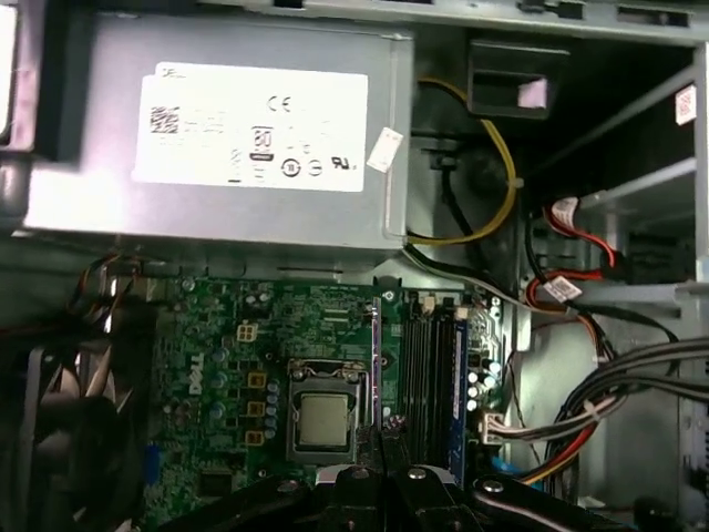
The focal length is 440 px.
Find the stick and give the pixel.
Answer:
[378, 377]

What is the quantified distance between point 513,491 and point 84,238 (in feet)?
0.53

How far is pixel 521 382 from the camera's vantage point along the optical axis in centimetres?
30.9

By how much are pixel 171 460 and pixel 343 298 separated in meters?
0.15

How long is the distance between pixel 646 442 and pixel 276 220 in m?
0.32

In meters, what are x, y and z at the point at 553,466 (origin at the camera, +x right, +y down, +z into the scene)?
(0.111, 0.108, 0.242)

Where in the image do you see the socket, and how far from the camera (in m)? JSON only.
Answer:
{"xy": [326, 418], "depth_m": 0.281}

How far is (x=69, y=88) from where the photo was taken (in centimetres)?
14.9

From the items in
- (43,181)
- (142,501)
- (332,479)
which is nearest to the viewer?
(332,479)

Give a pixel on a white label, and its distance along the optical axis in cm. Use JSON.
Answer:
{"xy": [255, 134], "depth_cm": 15.2}

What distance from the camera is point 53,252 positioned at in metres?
0.19

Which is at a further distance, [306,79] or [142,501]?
[142,501]

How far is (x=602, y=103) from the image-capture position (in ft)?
0.77

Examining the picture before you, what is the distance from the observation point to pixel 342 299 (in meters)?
0.29

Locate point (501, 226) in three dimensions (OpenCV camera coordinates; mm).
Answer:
(105, -32, 310)

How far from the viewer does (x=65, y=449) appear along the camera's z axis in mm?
167

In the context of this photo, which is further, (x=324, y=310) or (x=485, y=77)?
(x=324, y=310)

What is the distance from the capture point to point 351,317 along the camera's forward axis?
0.958ft

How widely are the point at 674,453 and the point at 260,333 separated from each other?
30.8 centimetres

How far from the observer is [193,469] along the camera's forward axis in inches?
11.04
